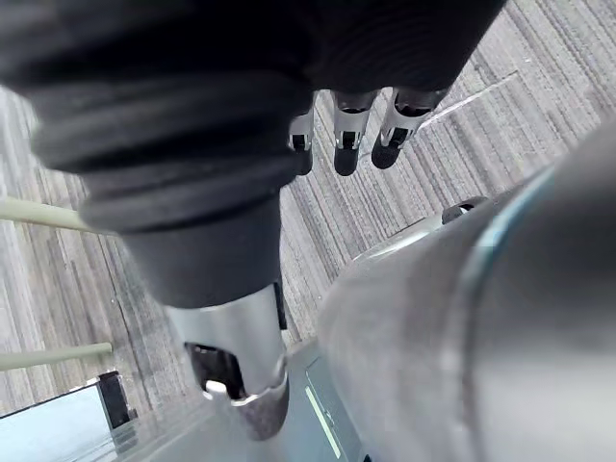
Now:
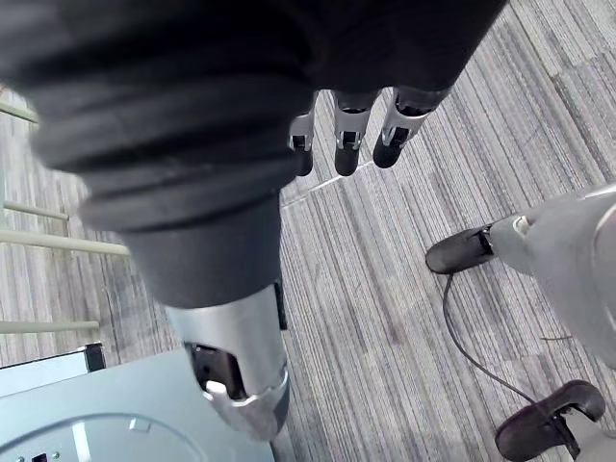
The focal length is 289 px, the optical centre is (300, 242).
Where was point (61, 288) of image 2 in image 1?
[53, 304]
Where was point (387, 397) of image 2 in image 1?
hidden
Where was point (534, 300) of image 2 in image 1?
out of view
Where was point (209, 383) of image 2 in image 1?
on the gripper
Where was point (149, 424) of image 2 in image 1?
out of view
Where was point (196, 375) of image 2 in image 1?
on the gripper
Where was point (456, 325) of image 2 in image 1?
out of view
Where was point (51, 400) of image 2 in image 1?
out of view
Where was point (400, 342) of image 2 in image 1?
hidden
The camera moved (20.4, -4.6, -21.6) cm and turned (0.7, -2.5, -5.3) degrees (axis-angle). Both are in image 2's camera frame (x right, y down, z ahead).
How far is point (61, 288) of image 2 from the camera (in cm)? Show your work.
Match in image 1: (53, 304)
Lens distortion: small
Corrected for the turn = (53, 304) rotated by (-0.7, 2.5, 5.3) degrees = (69, 284)
Parallax in x = 69 − 61 = 8 px, too small to triangulate
Estimated depth ≈ 106.5 cm
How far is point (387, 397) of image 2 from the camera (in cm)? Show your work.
Match in image 1: hidden, so can't triangulate
Estimated depth ≈ 61.5 cm
